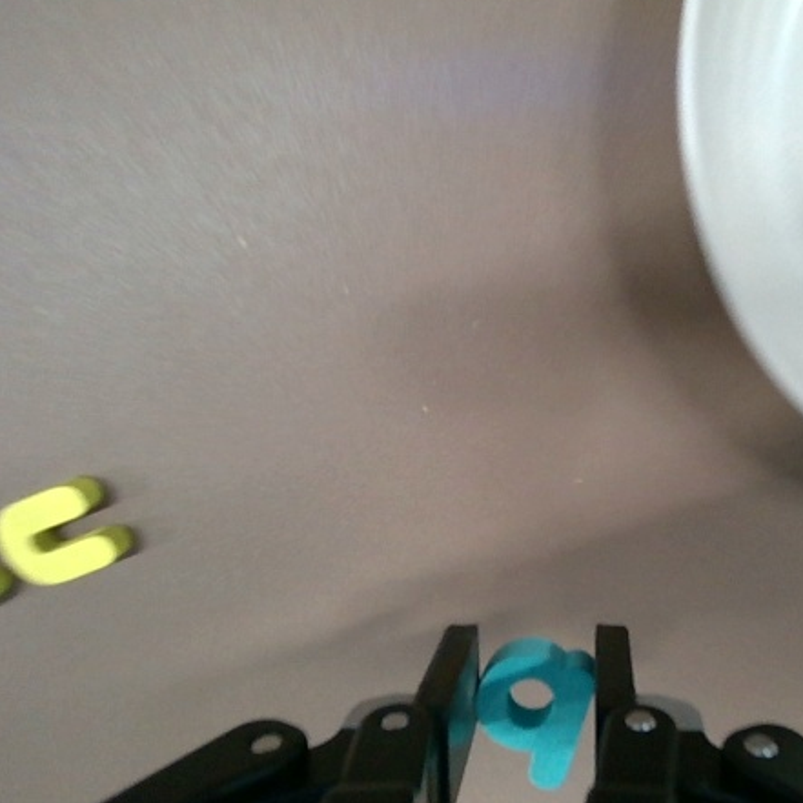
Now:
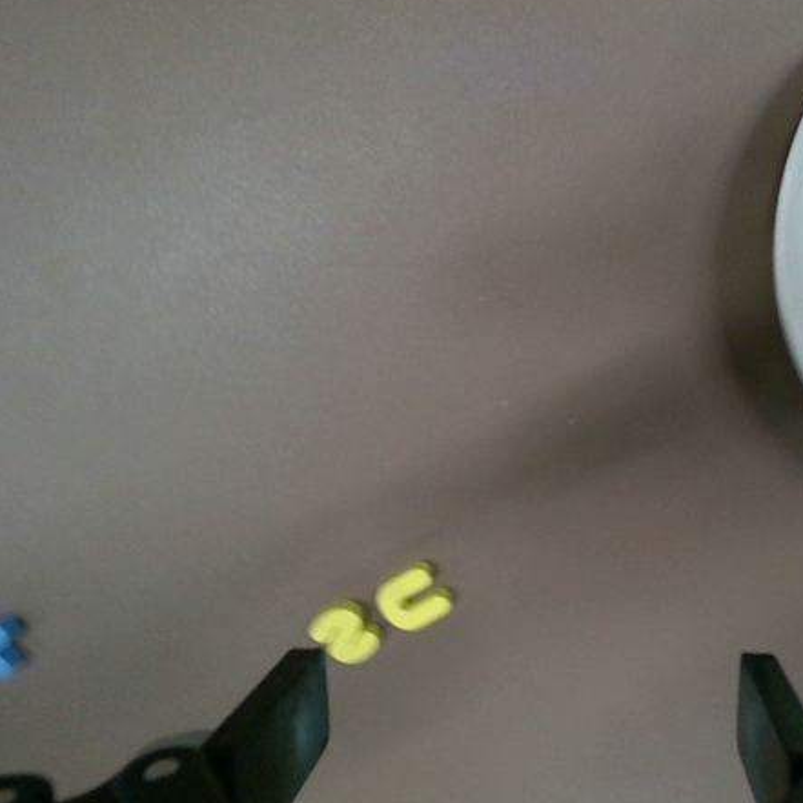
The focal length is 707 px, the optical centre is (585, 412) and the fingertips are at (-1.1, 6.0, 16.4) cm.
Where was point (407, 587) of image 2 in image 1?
[47, 518]
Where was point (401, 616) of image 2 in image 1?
[33, 561]
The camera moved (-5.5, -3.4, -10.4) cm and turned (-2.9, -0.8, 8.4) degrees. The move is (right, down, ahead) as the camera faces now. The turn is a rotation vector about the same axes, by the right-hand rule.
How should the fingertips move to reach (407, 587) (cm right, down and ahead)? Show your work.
In image 1: (47, 518)
Lens distortion: small
With the camera's turn undone = (47, 518) rotated by (2.9, 0.8, -8.4) degrees = (85, 556)
Parallax in x = 85 - 407 = -322 px
Pixels from centre = 85 - 585 = -500 px
Depth = (focal length · move right - pixels from centre · move ahead) / parallax = (707 · (-5.5) - (-500) · (-10.4)) / (-322) = (-3888.5 - 5200) / (-322) = -9088.5 / (-322) = 28.2 cm
Right of the camera = (x - centre x) · depth / focal length = (407 - 585) · 28.2 / 707 = -7.1 cm
Down from the camera = (y - centre y) · depth / focal length = (587 - 412) · 28.2 / 707 = 7.0 cm
From the fingertips = (right, down, depth) - fingertips = (-7.1, 7.0, 28.2) - (-1.1, 6.0, 16.4) = (-6.0, 1.0, 11.8) cm
If I closed now, would that point be between the fingertips? no
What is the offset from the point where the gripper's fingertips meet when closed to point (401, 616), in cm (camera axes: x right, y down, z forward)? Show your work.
In image 1: (33, 561)
Lens distortion: small
With the camera's turn undone = (33, 561) rotated by (2.9, 0.8, -8.4) degrees = (80, 599)
Parallax in x = 80 - 401 = -321 px
Pixels from centre = 80 - 585 = -505 px
Depth = (focal length · move right - pixels from centre · move ahead) / parallax = (707 · (-5.5) - (-505) · (-10.4)) / (-321) = (-3888.5 - 5252) / (-321) = -9140.5 / (-321) = 28.5 cm
Right of the camera = (x - centre x) · depth / focal length = (401 - 585) · 28.5 / 707 = -7.4 cm
Down from the camera = (y - centre y) · depth / focal length = (616 - 412) · 28.5 / 707 = 8.2 cm
From the fingertips = (right, down, depth) - fingertips = (-7.4, 8.2, 28.5) - (-1.1, 6.0, 16.4) = (-6.3, 2.2, 12.1) cm
If I closed now, would that point be between the fingertips? no
